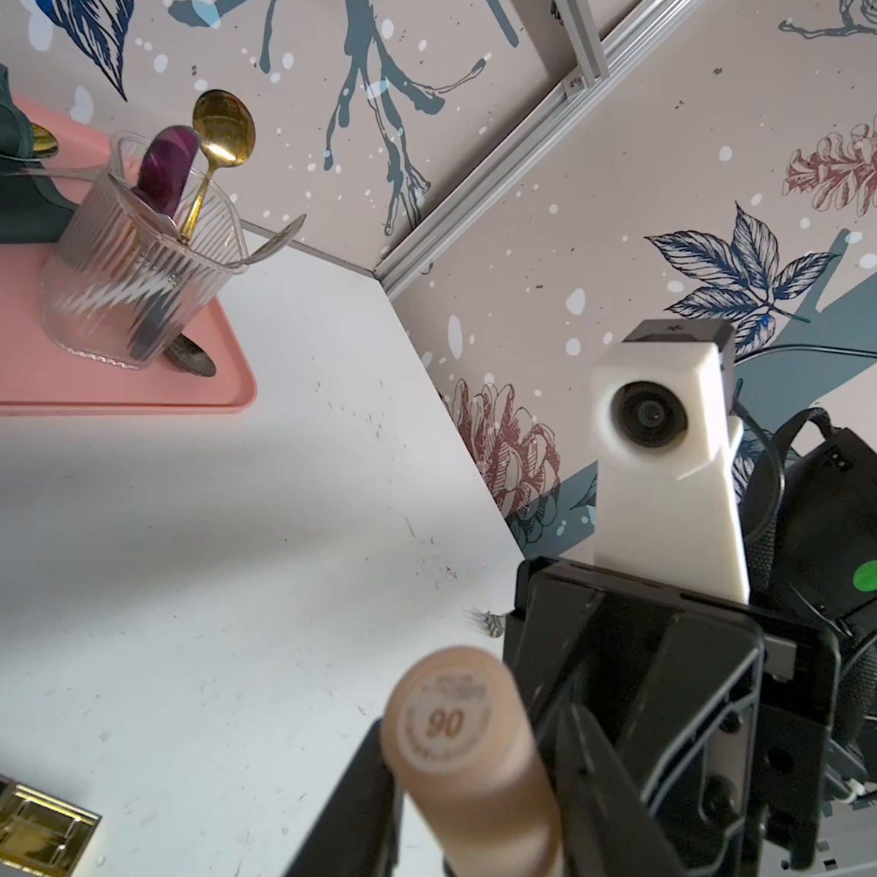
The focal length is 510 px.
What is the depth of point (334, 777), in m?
0.336
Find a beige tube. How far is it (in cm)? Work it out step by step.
Position in the image: (459, 749)
Edge pixels: (417, 806), (541, 764)
Size in pixels = sqrt((541 - 417)**2 + (806 - 764)**2) = 131 px
Physical size ~ 1.8 cm
Distance = focal length * physical size / size in pixels = 510 * 1.8 / 131 = 7.0 cm
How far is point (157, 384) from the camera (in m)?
0.375
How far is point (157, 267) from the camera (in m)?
0.306
